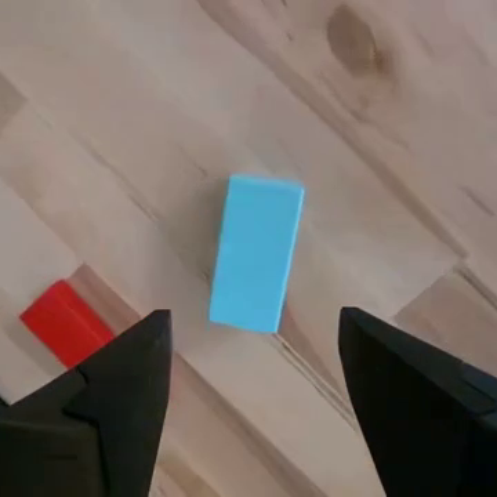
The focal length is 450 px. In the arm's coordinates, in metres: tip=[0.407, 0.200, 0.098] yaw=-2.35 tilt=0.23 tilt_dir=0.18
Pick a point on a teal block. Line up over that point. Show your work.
Teal block: pixel (254, 254)
Where the gripper would land: (280, 257)
Error right in the picture ≈ -0.010 m
Error up in the picture ≈ 0.000 m
Picture right, in the arm's axes = (cos(yaw), sin(yaw)) = (cos(-2.35), sin(-2.35)) = (-0.703, -0.711)
Picture up, in the arm's axes = (-sin(yaw), cos(yaw)) = (0.711, -0.703)
Move = error right * picture right + error up * picture up = -0.010 * (-0.703, -0.711) + 0.000 * (0.711, -0.703) = (0.007, 0.007) m
Goal = tip + move = (0.407, 0.200) + (0.007, 0.007) = (0.414, 0.207) m
Distance to move = sqrt(0.007^2 + 0.007^2) = 0.010 m
Lined up to begin with (within 0.02 m)? 0.010 < 0.02, so yes
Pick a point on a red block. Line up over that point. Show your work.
Red block: pixel (66, 320)
Where the gripper would land: (280, 257)
Error right in the picture ≈ -0.101 m
Error up in the picture ≈ -0.039 m
Picture right, in the arm's axes = (cos(yaw), sin(yaw)) = (cos(-2.35), sin(-2.35)) = (-0.703, -0.711)
Picture up, in the arm's axes = (-sin(yaw), cos(yaw)) = (0.711, -0.703)
Move = error right * picture right + error up * picture up = -0.101 * (-0.703, -0.711) + (-0.039) * (0.711, -0.703) = (0.043, 0.099) m
Goal = tip + move = (0.407, 0.200) + (0.043, 0.099) = (0.450, 0.299) m
Distance to move = sqrt(0.043^2 + 0.099^2) = 0.108 m
Lined up to begin with (within 0.02 m)? 0.108 >= 0.02, so no
